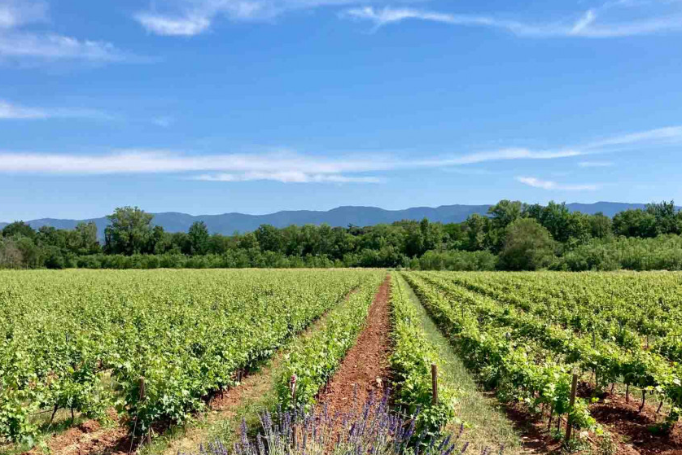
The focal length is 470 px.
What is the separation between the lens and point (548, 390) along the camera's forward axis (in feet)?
28.2

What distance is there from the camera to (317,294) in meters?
31.2

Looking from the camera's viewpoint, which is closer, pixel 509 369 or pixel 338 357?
pixel 509 369

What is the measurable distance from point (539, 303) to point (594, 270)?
43890 mm

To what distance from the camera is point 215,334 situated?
1442 centimetres

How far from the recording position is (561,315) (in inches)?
827

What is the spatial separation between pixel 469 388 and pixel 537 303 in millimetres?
15867

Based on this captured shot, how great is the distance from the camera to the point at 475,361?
1457cm

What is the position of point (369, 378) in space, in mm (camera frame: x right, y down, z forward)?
(780, 4101, 12995)

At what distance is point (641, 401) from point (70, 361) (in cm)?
1428

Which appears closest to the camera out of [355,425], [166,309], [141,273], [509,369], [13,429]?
[355,425]

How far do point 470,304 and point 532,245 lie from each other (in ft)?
182

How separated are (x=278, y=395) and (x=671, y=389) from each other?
6.98 meters

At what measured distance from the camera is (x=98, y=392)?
955cm

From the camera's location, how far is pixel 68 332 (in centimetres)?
1563

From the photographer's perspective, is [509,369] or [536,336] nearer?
[509,369]

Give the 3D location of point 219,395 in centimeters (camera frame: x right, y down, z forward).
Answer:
(-307, 424, 1203)

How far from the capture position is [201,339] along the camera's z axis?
13499 millimetres

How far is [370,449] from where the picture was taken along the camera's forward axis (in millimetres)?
5749

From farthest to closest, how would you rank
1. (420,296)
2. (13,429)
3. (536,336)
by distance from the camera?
(420,296) → (536,336) → (13,429)

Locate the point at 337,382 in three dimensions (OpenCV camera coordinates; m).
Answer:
(-0.10, 4.05, 12.54)

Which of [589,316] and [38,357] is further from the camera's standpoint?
[589,316]

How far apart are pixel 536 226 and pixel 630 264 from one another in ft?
58.5
